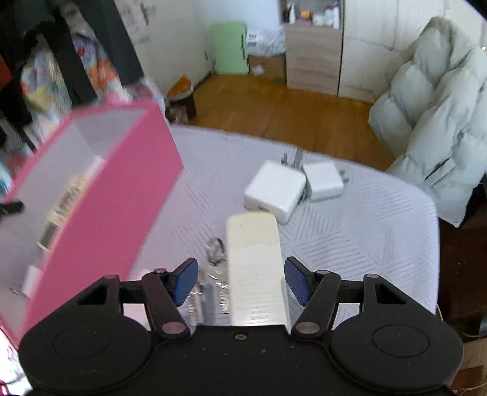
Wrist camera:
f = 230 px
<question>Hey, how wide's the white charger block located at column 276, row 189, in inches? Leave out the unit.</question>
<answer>2</answer>
